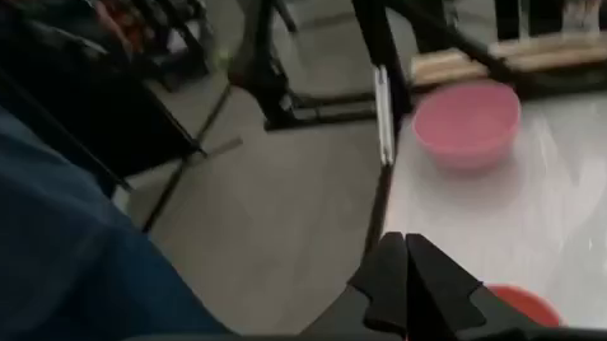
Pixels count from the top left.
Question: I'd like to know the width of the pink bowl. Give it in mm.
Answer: 144 millimetres

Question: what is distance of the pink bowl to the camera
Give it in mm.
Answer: 615 millimetres

